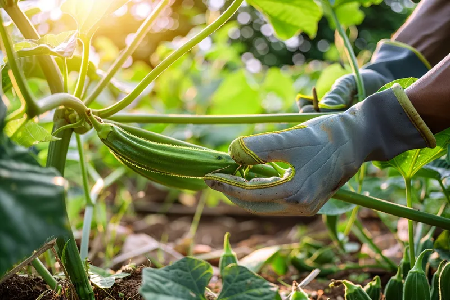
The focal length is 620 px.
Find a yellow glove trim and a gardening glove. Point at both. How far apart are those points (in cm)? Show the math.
Yellow glove trim: pixel (414, 116), depth ≈ 65.8 cm
Gardening glove: pixel (322, 155), depth ≈ 63.7 cm
Gap in the image plane ≈ 10.9 cm
Depth gap = 65.8 - 63.7 = 2.1 cm
Distance = sqrt(gap in the image plane^2 + depth gap^2) = sqrt(10.9^2 + 2.1^2) = 11.1 cm
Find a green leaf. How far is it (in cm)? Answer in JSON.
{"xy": [177, 281], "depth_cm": 59.7}
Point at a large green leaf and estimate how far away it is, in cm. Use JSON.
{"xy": [49, 45], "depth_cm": 63.2}
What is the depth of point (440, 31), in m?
0.905
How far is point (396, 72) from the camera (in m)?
0.912
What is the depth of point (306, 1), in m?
0.883
